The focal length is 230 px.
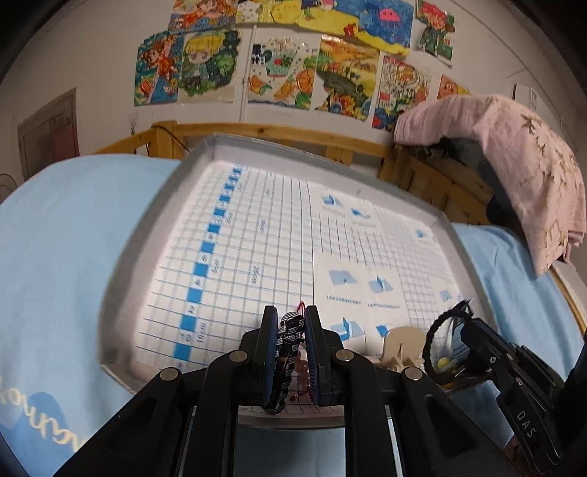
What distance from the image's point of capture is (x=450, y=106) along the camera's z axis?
43.3 cm

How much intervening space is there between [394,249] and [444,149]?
0.64 metres

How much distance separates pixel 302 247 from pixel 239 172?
114 millimetres

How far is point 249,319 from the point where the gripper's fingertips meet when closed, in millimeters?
28

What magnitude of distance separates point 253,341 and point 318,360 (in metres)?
0.03

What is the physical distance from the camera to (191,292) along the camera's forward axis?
5.40 inches

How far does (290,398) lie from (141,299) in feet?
0.36

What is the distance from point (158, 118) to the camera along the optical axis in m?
0.74

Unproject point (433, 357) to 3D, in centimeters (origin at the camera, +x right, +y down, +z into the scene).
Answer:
(12.6, 8.9, 15.5)

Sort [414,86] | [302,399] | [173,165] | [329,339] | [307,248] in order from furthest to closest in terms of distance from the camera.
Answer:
1. [414,86]
2. [173,165]
3. [307,248]
4. [302,399]
5. [329,339]

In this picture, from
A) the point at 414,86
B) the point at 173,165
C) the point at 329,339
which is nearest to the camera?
the point at 329,339

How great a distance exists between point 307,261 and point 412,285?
11.5 centimetres

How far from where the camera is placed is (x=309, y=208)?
0.728ft

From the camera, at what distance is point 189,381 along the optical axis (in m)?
0.07

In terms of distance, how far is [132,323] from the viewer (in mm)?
107

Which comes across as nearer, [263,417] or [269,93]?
[263,417]

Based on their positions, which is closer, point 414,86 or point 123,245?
point 123,245

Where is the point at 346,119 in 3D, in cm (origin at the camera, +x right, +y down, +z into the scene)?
(23.7, -57.2, 80.1)

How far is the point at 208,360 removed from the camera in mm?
117

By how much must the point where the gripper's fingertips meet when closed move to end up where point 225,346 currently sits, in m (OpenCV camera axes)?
(-0.039, 0.020, -0.006)

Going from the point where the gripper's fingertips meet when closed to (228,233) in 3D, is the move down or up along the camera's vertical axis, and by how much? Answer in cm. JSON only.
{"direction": "up", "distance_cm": 5.2}

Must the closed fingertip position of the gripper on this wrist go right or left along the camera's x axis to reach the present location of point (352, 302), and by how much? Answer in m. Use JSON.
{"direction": "right", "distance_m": 0.049}

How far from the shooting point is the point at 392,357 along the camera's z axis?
104 mm

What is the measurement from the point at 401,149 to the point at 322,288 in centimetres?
89.6

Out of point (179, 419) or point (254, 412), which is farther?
point (254, 412)

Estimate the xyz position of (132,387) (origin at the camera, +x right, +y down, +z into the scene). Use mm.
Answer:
(-77, 64, 76)

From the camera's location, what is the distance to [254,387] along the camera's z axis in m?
0.06
